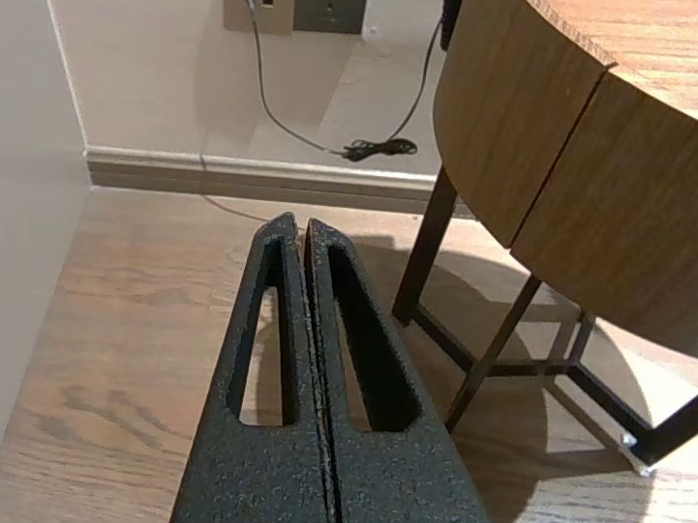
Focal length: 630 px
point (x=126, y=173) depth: 1.173 m
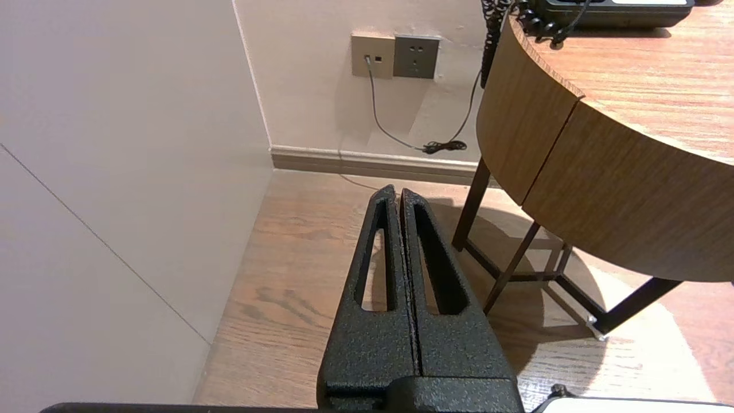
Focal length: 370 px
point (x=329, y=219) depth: 1.084 m
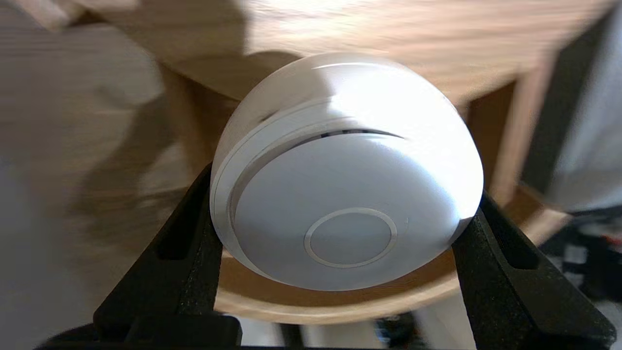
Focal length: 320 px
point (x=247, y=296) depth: 0.250 m
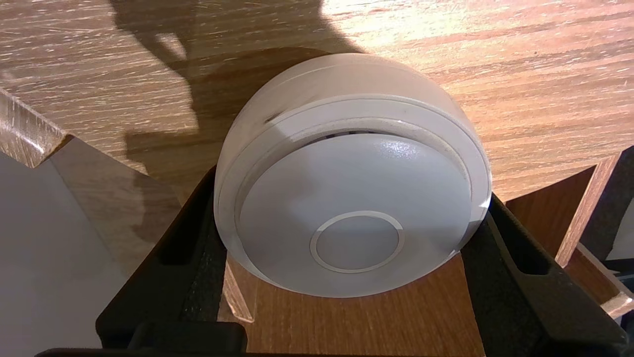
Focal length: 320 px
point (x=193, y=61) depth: 0.128 m
